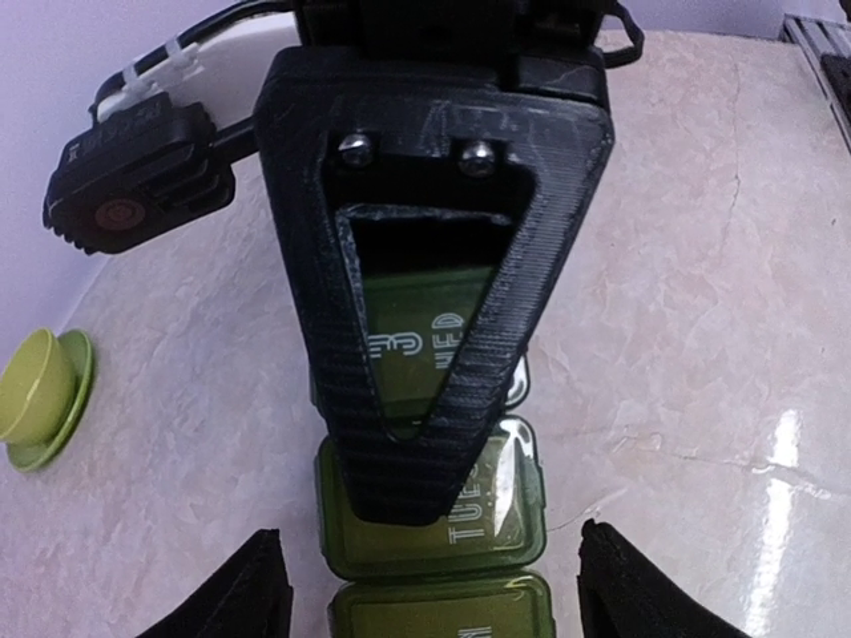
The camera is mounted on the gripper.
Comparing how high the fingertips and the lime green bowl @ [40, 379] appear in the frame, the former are lower.
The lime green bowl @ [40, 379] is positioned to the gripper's left.
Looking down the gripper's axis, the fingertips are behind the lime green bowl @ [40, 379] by 17.0cm.
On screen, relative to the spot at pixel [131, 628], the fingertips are higher.
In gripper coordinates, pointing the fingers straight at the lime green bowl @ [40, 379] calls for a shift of 30.4cm left and 7.8cm down.
